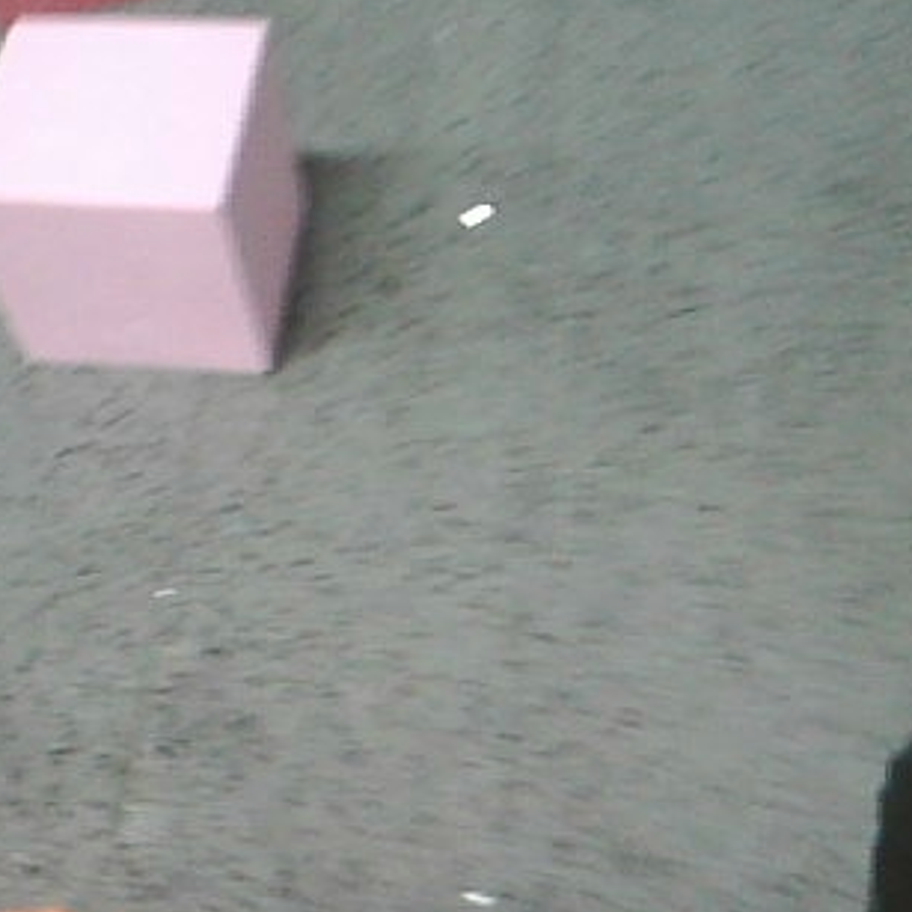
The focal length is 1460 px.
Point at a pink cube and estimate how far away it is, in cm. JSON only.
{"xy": [129, 188], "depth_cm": 32.1}
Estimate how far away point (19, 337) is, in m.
0.38
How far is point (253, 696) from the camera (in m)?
0.32
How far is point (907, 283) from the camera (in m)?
0.36
